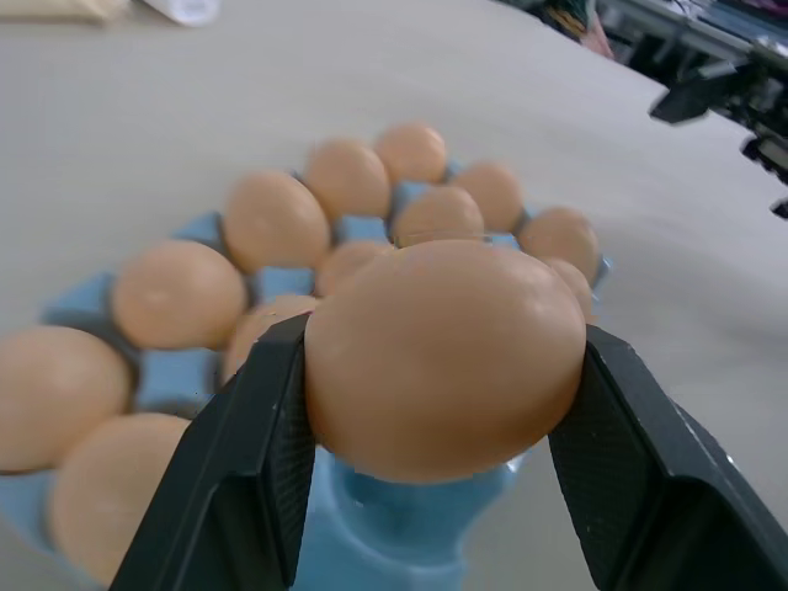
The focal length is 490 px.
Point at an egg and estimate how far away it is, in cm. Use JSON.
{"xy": [445, 363], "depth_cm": 7.1}
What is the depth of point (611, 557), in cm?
6.8
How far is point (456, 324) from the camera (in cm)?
7.2
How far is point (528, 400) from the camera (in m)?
0.073
